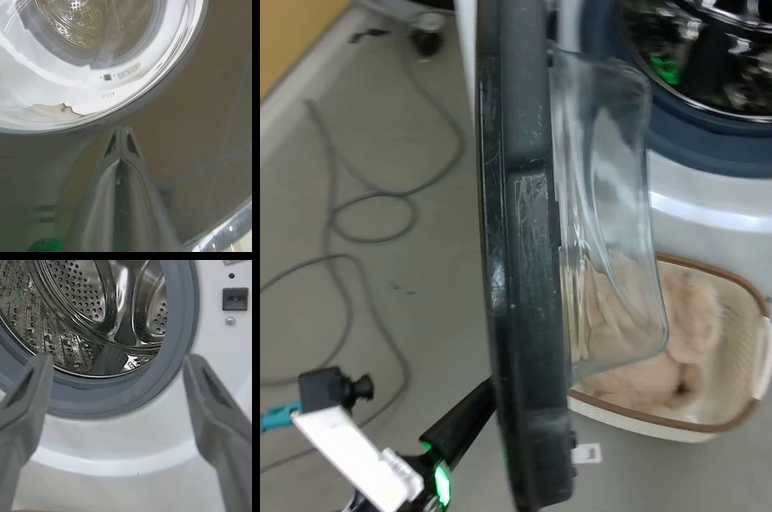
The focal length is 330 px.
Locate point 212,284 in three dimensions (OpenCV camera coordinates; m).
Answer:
(0.081, -0.095, 0.303)

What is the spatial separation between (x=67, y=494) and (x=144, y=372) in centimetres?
25.0

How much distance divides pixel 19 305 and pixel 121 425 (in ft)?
1.234

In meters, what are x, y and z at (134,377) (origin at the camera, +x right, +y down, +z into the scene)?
(0.010, -0.011, 0.404)

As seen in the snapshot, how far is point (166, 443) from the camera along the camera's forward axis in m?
0.426

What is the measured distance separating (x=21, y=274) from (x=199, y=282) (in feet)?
1.578

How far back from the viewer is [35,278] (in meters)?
0.689

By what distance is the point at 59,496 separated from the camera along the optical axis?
52.8 centimetres

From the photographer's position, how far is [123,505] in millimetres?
491

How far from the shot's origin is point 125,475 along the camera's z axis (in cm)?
45.7

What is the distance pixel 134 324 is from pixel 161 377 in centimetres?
42.3

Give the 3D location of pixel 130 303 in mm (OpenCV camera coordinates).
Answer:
(11, -192, 751)

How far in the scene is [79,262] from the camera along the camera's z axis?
2.299 ft

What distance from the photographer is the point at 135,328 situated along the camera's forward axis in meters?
0.781

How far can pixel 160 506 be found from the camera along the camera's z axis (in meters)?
0.469

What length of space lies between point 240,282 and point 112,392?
205 mm

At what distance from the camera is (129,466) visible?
45.8 centimetres
